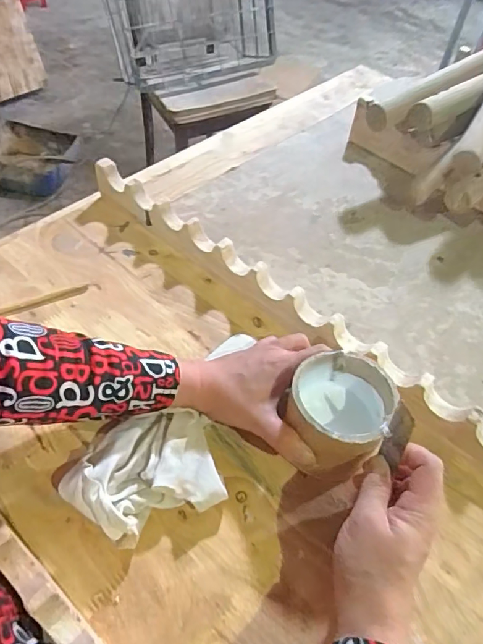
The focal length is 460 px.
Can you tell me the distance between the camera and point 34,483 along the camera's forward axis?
380 millimetres

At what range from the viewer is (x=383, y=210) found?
2.273 ft

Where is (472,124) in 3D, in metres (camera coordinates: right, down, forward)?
(0.310, -0.264, 0.640)

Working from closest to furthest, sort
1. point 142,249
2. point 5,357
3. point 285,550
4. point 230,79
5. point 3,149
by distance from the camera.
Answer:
1. point 5,357
2. point 285,550
3. point 142,249
4. point 230,79
5. point 3,149

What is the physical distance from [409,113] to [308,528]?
56.4cm

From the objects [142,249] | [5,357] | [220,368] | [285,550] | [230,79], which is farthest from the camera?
[230,79]

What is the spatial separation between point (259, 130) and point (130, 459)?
68.0cm

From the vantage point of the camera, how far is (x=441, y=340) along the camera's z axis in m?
0.543

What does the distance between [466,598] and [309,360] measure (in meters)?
0.218

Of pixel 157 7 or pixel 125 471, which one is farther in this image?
pixel 157 7

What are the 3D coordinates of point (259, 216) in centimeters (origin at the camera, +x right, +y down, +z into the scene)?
(2.6, -14.9, 66.8)

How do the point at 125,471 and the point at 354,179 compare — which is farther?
the point at 354,179

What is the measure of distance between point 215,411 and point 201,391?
23 millimetres

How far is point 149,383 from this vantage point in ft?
1.211

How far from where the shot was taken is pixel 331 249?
63.3cm

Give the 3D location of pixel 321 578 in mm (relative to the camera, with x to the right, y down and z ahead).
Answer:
(62, 199, 350)

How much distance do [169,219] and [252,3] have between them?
183.9 centimetres

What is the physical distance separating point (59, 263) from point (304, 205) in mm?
352

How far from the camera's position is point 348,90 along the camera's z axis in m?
1.024

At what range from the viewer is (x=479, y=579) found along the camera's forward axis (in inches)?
14.04

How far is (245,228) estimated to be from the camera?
25.46 inches

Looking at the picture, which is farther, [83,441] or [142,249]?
[142,249]

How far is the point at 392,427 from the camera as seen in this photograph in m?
0.341
